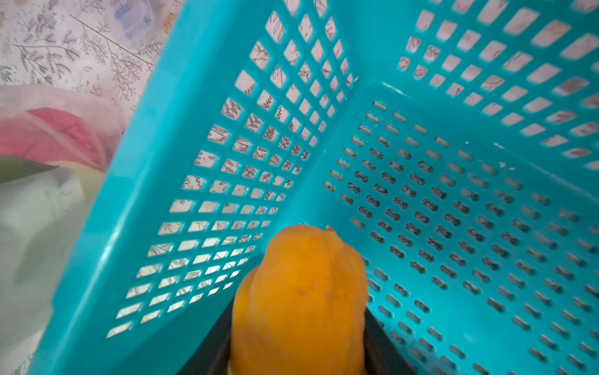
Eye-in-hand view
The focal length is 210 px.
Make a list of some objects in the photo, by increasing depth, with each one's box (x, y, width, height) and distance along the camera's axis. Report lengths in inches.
- turquoise plastic basket: [31, 0, 568, 375]; 5.3 in
- clear plastic container: [104, 0, 50, 48]; 7.5 in

